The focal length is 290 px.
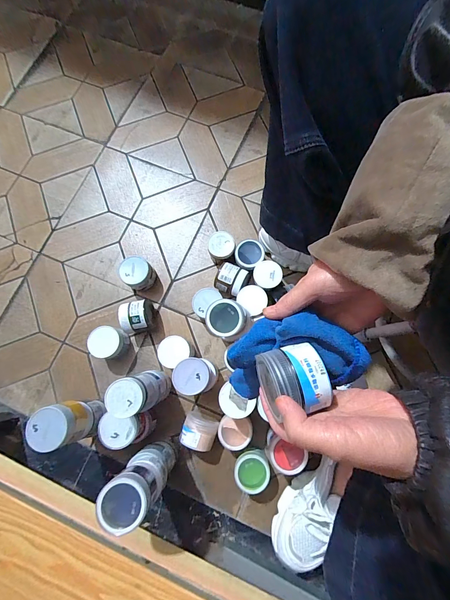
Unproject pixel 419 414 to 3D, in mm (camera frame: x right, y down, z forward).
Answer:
(137, 79, 197)

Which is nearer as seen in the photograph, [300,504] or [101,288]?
[300,504]

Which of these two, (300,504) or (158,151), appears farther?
(158,151)

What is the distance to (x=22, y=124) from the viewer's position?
73.6cm

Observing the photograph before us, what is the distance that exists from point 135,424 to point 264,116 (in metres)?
0.712

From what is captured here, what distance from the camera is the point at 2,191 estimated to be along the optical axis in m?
0.701

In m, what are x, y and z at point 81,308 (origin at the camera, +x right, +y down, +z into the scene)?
(-0.296, 0.016, 0.632)

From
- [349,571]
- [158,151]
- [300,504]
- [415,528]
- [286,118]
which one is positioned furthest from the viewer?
[158,151]

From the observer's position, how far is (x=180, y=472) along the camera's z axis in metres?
0.549

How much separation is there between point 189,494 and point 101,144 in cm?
77.7

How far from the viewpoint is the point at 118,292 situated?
0.629 metres

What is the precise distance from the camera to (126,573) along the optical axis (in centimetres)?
42.4

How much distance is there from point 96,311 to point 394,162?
0.590 m

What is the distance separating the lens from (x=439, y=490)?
0.164 metres

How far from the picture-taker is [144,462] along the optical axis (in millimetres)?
434

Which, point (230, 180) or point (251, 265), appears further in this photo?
point (230, 180)

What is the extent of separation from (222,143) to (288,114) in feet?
1.543

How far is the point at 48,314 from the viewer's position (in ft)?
2.076

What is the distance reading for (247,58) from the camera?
0.701 meters

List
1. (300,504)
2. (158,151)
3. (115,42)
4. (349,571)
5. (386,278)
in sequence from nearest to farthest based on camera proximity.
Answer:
(386,278), (349,571), (300,504), (158,151), (115,42)

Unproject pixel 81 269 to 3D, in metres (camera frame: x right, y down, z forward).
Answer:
(-0.304, -0.067, 0.649)

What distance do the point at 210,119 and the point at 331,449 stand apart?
747 millimetres

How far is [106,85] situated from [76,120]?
120 mm
